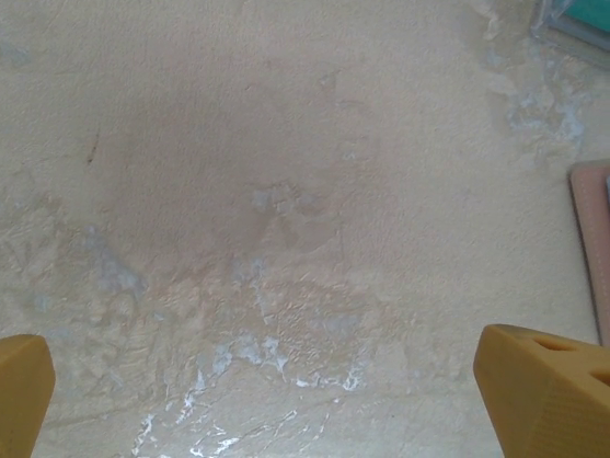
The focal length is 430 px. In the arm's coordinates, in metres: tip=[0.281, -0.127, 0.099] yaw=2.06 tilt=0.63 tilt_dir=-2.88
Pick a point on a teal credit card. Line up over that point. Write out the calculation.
Teal credit card: pixel (589, 8)
Spot straight below the gripper: (225, 307)
Offset right in the picture ≈ 0.167 m
Offset up in the picture ≈ 0.137 m
Picture right, in the arm's axes = (cos(yaw), sin(yaw)) = (cos(2.06), sin(2.06)) = (-0.470, 0.883)
Picture up, in the arm's axes = (-sin(yaw), cos(yaw)) = (-0.883, -0.470)
Move = offset right × picture right + offset up × picture up = 0.167 × (-0.470, 0.883) + 0.137 × (-0.883, -0.470) = (-0.199, 0.083) m
Target = tip + move = (0.281, -0.127) + (-0.199, 0.083) = (0.082, -0.044) m
Length of the move = √((-0.199)² + 0.083²) = 0.216 m
Lined up to begin with (within 0.02 m)? 0.216 ≥ 0.02, so no
